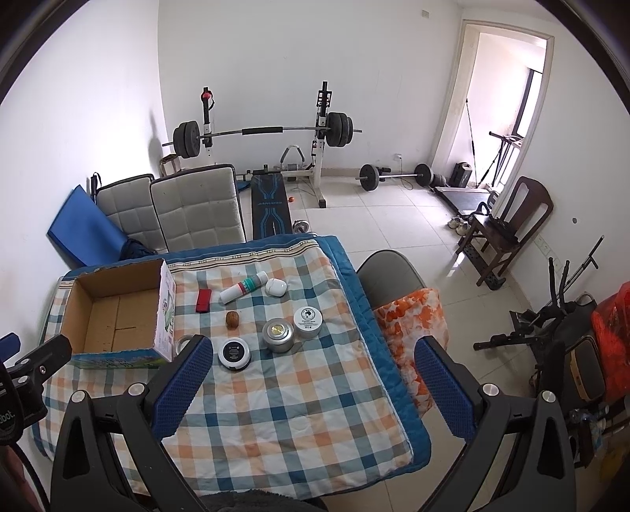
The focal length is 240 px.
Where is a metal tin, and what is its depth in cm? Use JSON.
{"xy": [278, 331], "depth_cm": 52.8}
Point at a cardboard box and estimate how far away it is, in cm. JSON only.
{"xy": [119, 313], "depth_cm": 53.4}
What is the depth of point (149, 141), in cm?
145.7
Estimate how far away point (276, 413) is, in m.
0.438
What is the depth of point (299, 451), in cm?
38.5
